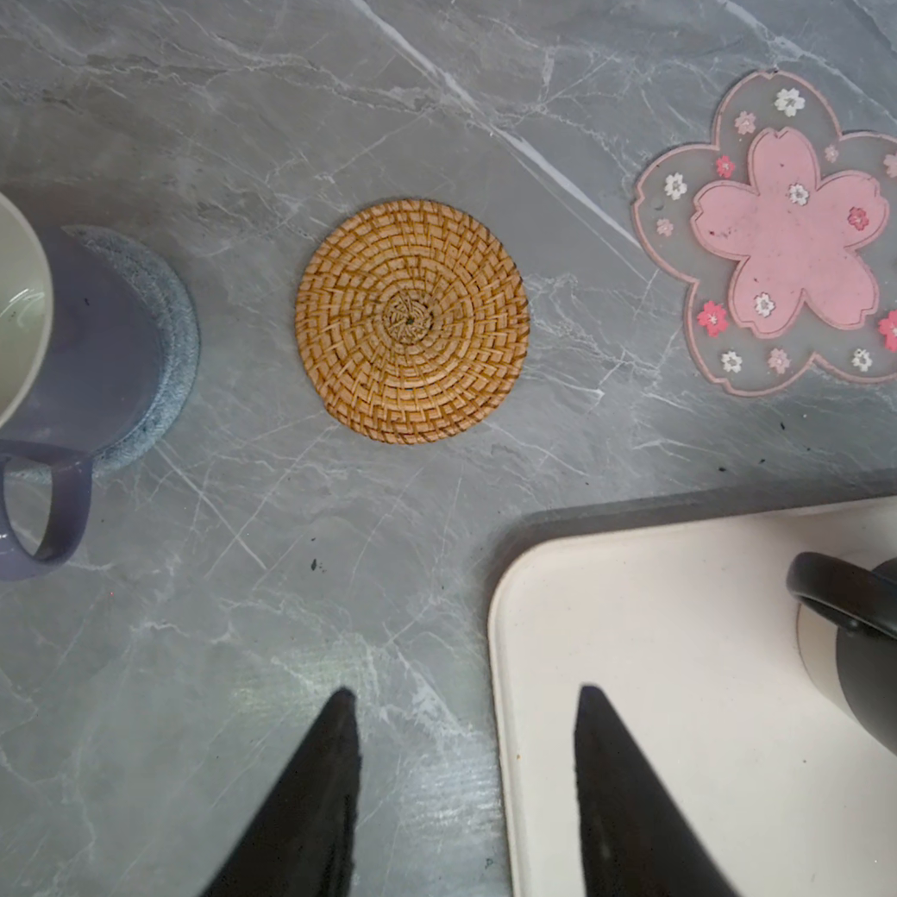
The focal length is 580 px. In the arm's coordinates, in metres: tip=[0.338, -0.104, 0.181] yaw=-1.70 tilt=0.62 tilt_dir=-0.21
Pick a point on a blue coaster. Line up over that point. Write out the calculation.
Blue coaster: at (172, 332)
Spot straight below the gripper: (438, 572)
Error right in the picture ≈ -0.119 m
Error up in the picture ≈ 0.100 m
Picture right, in the arm's axes = (cos(yaw), sin(yaw)) = (cos(-1.70), sin(-1.70)) = (-0.129, -0.992)
Picture up, in the arm's axes = (-sin(yaw), cos(yaw)) = (0.992, -0.129)
Move = error right * picture right + error up * picture up = -0.119 * (-0.129, -0.992) + 0.100 * (0.992, -0.129) = (0.115, 0.105) m
Target = tip + move = (0.338, -0.104) + (0.115, 0.105) = (0.453, 0.001) m
Length of the move = sqrt(0.115^2 + 0.105^2) = 0.156 m
Lined up before the move (within 0.02 m)? 0.156 >= 0.02, so no
